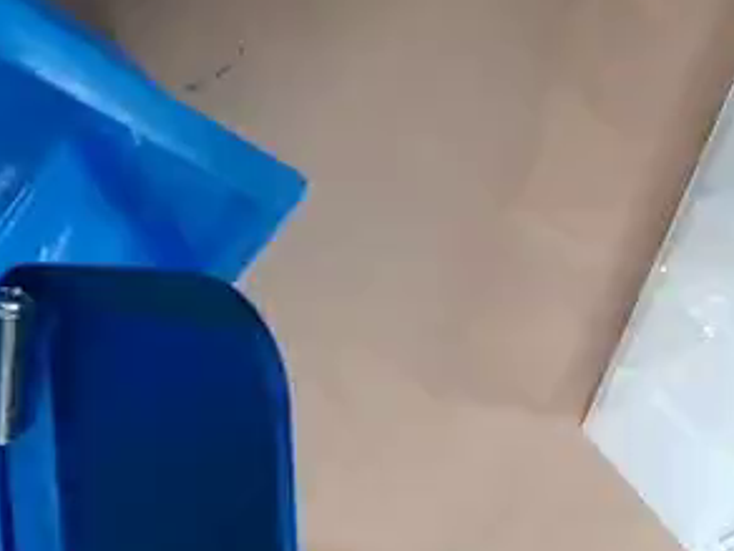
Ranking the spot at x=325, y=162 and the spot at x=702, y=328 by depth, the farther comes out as the spot at x=702, y=328.
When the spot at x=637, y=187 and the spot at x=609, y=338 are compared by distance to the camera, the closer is the spot at x=637, y=187.
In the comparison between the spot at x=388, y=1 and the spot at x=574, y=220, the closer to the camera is the spot at x=388, y=1.
